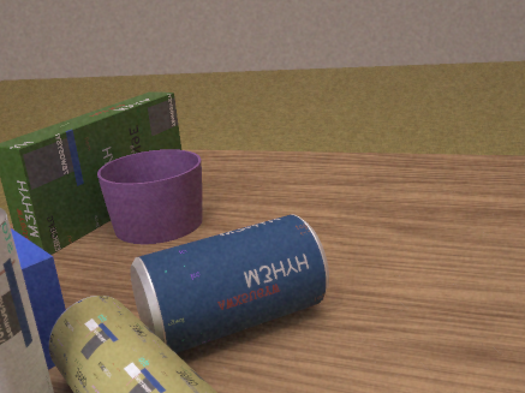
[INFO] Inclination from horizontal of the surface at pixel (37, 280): 90 deg
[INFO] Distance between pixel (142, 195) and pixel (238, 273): 17.9 centimeters
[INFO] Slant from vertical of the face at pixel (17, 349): 0 deg
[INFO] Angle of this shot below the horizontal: 22 deg
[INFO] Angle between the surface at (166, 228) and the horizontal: 84 deg
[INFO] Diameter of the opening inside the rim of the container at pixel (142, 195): 9.6 centimeters
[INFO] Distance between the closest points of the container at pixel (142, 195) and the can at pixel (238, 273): 11.5 centimeters
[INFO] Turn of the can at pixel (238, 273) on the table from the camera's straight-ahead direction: 66 deg
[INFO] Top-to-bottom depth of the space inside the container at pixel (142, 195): 5.5 centimeters
